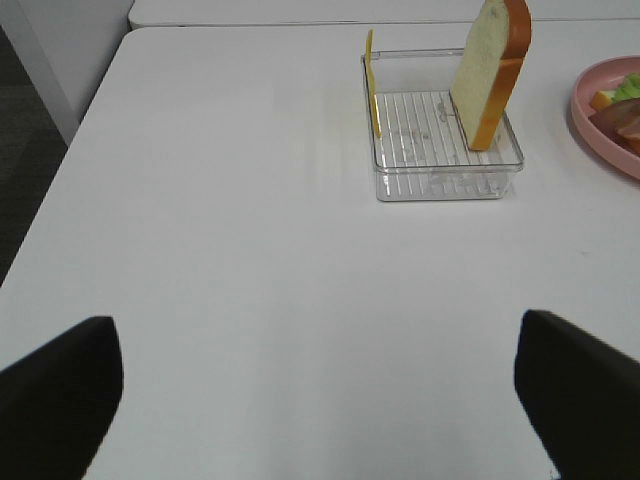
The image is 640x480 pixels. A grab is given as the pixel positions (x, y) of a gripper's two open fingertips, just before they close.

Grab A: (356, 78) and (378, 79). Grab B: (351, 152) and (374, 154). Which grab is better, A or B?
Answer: A

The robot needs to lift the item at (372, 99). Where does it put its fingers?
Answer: [[356, 112], [383, 111]]

